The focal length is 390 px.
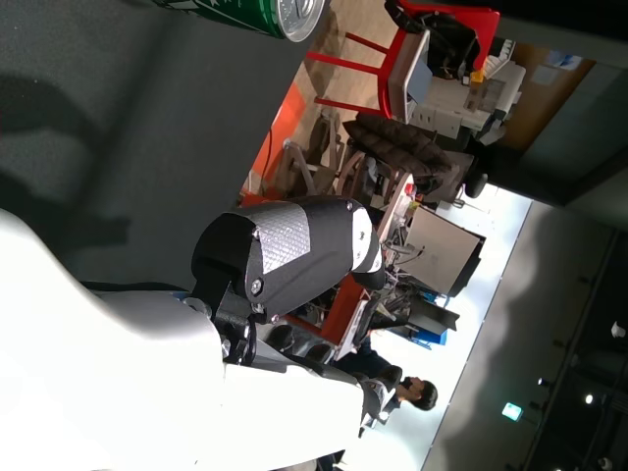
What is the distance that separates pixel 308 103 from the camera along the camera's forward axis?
6.954 feet

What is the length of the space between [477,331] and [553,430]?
53.03 inches

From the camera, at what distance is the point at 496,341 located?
4.958m

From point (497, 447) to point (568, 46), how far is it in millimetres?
4411

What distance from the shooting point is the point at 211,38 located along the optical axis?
323mm

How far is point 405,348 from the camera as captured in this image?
5287mm

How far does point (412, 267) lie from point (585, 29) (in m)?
2.155

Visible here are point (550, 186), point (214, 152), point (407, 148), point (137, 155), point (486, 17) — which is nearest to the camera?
point (137, 155)

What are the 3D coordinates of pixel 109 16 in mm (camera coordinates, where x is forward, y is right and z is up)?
(236, -128, 137)

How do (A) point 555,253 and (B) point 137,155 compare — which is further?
(A) point 555,253

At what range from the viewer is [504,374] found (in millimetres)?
4852

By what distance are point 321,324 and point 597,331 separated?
472.4 centimetres

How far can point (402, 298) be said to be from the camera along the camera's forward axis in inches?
75.58

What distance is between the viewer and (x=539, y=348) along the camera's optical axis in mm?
4824

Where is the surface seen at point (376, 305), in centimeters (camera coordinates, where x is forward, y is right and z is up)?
(159.9, 24.5, -28.1)

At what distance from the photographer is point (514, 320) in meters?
4.956

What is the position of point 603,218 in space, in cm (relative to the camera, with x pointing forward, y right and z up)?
(461.1, 346.2, 23.3)

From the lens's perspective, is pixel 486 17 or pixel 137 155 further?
pixel 486 17

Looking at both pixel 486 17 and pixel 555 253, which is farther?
pixel 555 253

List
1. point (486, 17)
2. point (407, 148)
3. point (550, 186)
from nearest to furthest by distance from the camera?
point (486, 17)
point (407, 148)
point (550, 186)

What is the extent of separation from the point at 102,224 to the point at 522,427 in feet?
18.482

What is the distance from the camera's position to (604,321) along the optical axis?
4662 millimetres

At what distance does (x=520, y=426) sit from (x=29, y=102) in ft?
18.755
